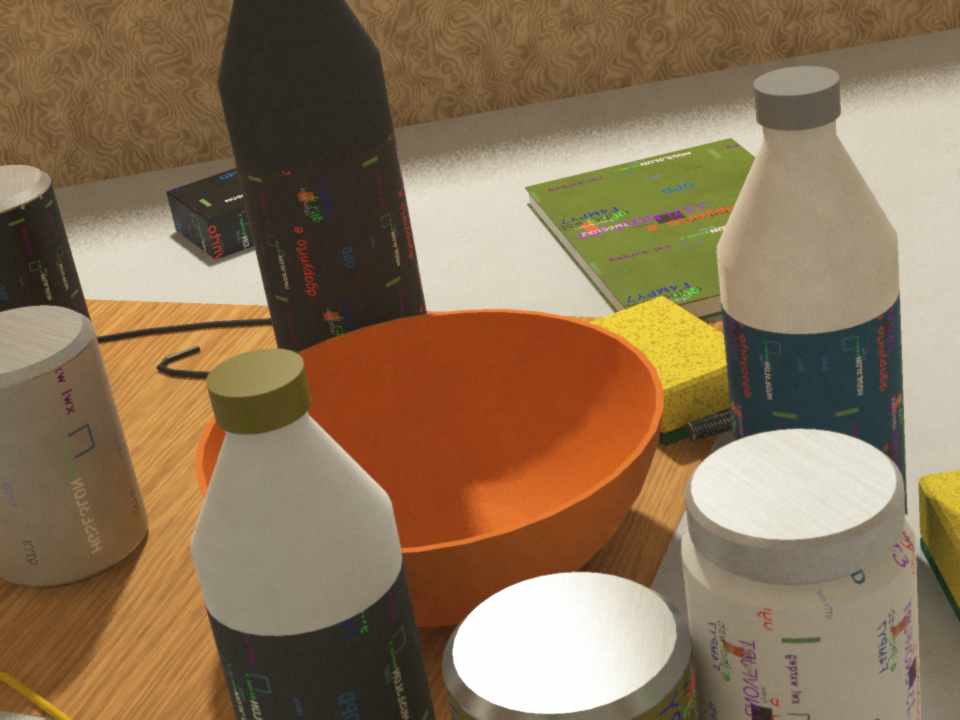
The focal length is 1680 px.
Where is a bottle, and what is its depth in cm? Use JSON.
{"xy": [301, 561], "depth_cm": 50.6}
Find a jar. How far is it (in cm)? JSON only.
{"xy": [801, 581], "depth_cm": 45.4}
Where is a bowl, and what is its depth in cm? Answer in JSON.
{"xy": [486, 442], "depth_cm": 78.0}
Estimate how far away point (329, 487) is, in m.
0.513
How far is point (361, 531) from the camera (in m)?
0.516
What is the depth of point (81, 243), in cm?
112.6
